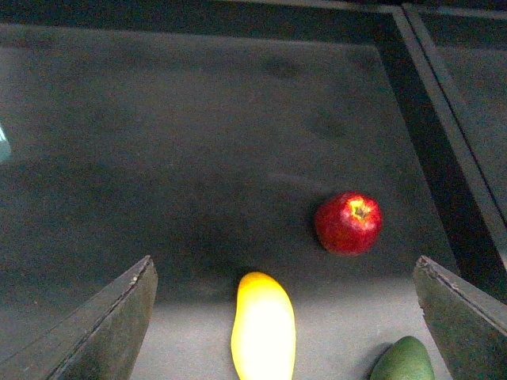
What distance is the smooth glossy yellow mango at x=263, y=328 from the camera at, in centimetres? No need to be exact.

30 centimetres.

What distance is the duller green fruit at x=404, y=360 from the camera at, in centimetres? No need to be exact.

30 centimetres.

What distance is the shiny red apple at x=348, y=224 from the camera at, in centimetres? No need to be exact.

33 centimetres.

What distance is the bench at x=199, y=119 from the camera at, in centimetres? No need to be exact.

47 centimetres.

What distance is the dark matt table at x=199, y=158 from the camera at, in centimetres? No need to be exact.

43 centimetres.

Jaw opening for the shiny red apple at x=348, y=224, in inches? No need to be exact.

3 inches.

